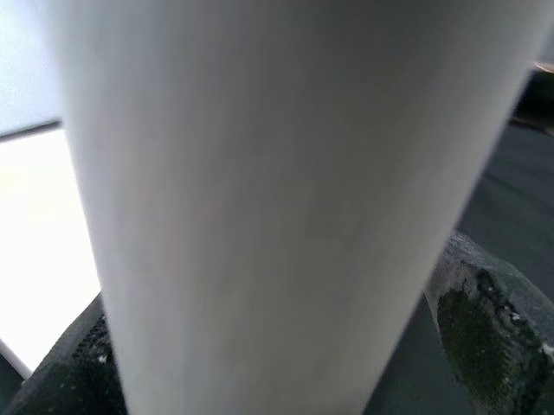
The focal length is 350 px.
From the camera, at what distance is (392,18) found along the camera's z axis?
0.166 ft

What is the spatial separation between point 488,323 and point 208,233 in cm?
5.1

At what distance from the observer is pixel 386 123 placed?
2.15 inches

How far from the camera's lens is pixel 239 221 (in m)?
0.055

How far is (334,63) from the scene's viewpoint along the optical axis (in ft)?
0.163

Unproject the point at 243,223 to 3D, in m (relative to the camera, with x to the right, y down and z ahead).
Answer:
(-0.005, 0.003, 0.055)

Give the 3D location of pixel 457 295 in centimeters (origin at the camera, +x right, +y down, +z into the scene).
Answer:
(3.5, 1.8, 6.8)

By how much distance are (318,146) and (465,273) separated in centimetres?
4.0

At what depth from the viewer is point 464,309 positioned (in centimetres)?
6.7

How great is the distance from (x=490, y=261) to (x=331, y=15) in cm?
5.4

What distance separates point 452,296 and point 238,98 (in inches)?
2.18

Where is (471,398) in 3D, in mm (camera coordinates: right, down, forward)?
(36, 36, 64)

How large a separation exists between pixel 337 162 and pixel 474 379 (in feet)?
0.159

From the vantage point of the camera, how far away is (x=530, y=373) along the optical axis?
2.14 inches

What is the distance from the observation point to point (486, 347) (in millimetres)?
62

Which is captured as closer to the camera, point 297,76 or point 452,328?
point 297,76

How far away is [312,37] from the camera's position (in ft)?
0.160

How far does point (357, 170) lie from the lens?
5.4cm
